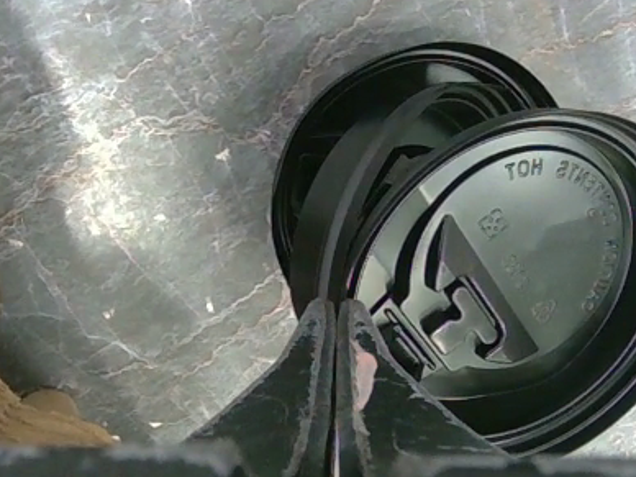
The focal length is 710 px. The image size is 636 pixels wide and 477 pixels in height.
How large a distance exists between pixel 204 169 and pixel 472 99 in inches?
3.17

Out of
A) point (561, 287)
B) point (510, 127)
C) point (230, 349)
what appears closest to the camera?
point (510, 127)

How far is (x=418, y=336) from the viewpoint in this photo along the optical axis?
0.542 ft

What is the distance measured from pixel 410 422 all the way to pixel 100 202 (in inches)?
5.71

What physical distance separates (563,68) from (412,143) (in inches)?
3.16

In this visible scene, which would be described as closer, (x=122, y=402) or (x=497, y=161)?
(x=497, y=161)

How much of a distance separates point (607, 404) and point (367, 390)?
0.10 meters

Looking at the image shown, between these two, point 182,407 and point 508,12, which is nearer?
point 508,12

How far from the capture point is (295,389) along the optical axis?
97 mm

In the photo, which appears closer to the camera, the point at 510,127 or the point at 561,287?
the point at 510,127

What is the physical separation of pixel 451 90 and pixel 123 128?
0.09 metres

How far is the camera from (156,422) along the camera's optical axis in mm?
235

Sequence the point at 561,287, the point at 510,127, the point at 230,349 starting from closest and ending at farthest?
the point at 510,127 < the point at 561,287 < the point at 230,349

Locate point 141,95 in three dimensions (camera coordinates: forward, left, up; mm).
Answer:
(197, 49, 39)

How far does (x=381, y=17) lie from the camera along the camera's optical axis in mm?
199

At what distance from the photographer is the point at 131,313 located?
0.22 meters

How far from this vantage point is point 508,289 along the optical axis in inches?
6.58

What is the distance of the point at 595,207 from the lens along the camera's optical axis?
0.16 meters

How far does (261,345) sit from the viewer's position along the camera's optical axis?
230 millimetres

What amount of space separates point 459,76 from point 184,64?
77 millimetres

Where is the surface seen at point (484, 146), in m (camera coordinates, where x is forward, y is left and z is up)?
(0.150, -0.036, 0.020)

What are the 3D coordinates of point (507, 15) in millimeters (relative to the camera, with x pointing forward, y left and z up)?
(204, -55, 65)

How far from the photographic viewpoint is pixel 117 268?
0.701ft
